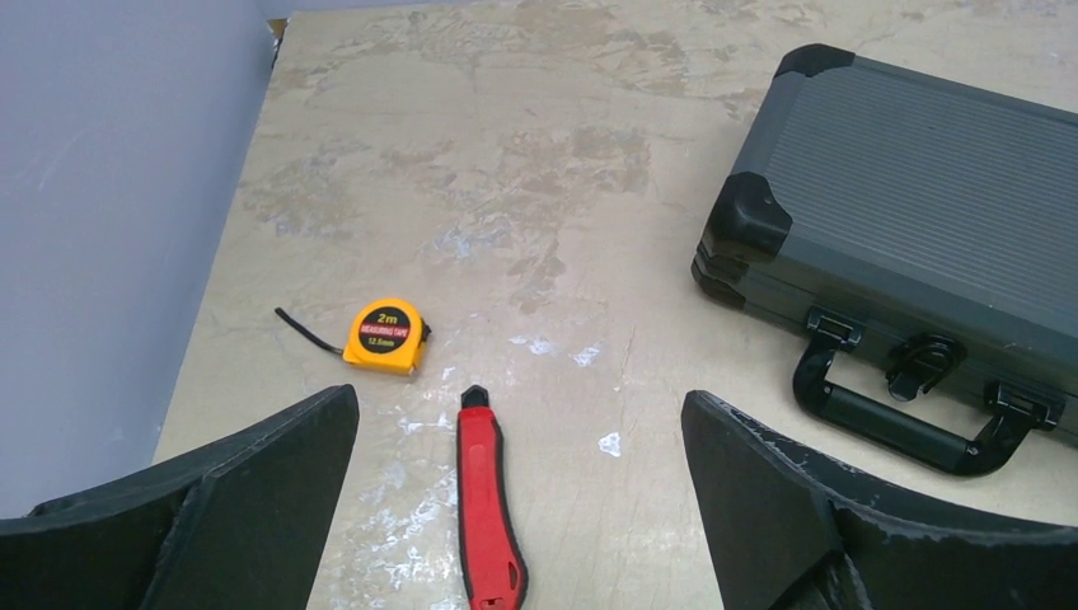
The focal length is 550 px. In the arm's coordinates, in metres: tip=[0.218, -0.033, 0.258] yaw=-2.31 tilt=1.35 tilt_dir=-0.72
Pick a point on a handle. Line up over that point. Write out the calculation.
Handle: pixel (492, 564)
Spot straight below the gripper: (557, 526)
Error right in the image ~ -0.040 m
Error up in the image ~ -0.026 m
Image right, in the arm's axes = (cos(yaw), sin(yaw)) = (cos(-2.31), sin(-2.31)) = (-0.674, -0.739)
Image up, in the arm's axes = (-sin(yaw), cos(yaw)) = (0.739, -0.674)
Move = error right * image right + error up * image up = -0.040 * (-0.674, -0.739) + (-0.026) * (0.739, -0.674) = (0.008, 0.047) m
Goal = tip + move = (0.218, -0.033) + (0.008, 0.047) = (0.226, 0.014) m
Distance to move = sqrt(0.008**2 + 0.047**2) = 0.048 m
Lined up already (within 0.02 m)? 0.048 >= 0.02, so no
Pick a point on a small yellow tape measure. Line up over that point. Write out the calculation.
Small yellow tape measure: pixel (390, 331)
Spot straight below the gripper: (557, 526)
Error right in the image ~ -0.126 m
Error up in the image ~ 0.137 m
Image right, in the arm's axes = (cos(yaw), sin(yaw)) = (cos(-2.31), sin(-2.31)) = (-0.674, -0.739)
Image up, in the arm's axes = (-sin(yaw), cos(yaw)) = (0.739, -0.674)
Move = error right * image right + error up * image up = -0.126 * (-0.674, -0.739) + 0.137 * (0.739, -0.674) = (0.186, 0.001) m
Goal = tip + move = (0.218, -0.033) + (0.186, 0.001) = (0.404, -0.032) m
Distance to move = sqrt(0.186**2 + 0.001**2) = 0.186 m
Lined up already (within 0.02 m)? 0.186 >= 0.02, so no
